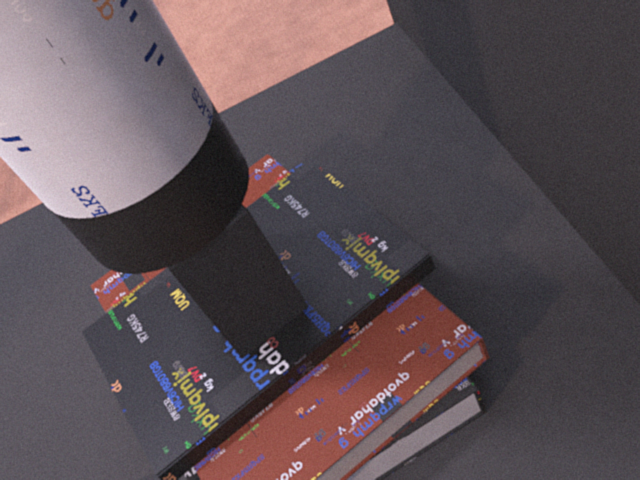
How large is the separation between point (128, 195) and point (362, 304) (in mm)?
140

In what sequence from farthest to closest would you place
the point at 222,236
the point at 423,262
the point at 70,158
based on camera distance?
the point at 423,262 > the point at 222,236 > the point at 70,158

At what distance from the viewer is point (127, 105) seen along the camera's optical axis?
0.271 metres

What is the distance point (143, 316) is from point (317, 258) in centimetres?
11.1

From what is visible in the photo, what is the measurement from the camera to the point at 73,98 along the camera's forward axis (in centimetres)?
25.9

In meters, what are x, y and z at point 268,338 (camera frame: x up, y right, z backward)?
(-0.053, -0.027, -0.383)

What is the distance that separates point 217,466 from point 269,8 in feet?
6.926

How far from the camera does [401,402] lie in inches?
13.63

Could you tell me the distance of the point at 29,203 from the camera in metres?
2.047

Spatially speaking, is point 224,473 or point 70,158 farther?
point 224,473

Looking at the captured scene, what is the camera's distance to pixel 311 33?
6.903ft

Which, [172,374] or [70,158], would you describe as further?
[172,374]

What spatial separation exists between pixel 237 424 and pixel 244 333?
0.151ft

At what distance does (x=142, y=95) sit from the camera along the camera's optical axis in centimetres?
27.4

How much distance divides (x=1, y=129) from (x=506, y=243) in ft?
0.966

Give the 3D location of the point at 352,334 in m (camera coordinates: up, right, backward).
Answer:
(-0.050, 0.017, -0.380)

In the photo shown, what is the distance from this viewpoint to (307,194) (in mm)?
445

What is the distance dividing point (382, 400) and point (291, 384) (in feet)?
0.167

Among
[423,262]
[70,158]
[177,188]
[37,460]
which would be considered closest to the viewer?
[70,158]

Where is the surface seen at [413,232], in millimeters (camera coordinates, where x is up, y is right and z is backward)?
(5, 62, -473)

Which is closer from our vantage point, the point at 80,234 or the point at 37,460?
the point at 80,234

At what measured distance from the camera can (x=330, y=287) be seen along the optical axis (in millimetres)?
390

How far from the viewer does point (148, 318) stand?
424 mm
